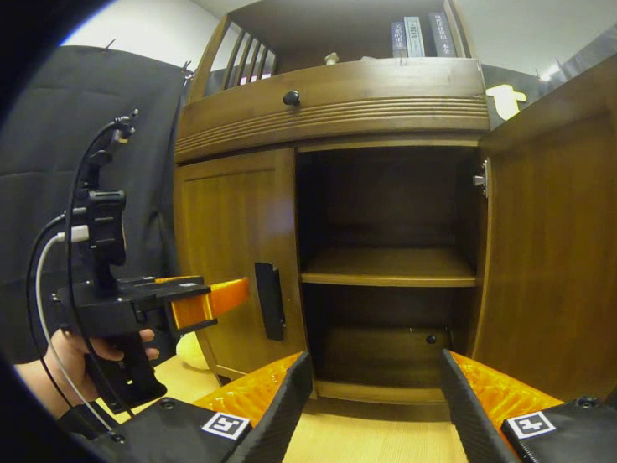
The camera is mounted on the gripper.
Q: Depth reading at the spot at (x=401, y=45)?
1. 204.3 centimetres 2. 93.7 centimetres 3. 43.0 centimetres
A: 3. 43.0 centimetres
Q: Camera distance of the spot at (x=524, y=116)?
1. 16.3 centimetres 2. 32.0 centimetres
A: 1. 16.3 centimetres
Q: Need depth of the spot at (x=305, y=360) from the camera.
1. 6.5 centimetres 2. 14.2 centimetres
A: 2. 14.2 centimetres
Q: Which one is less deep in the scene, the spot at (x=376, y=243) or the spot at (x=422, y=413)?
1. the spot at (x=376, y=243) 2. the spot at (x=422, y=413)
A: 2. the spot at (x=422, y=413)
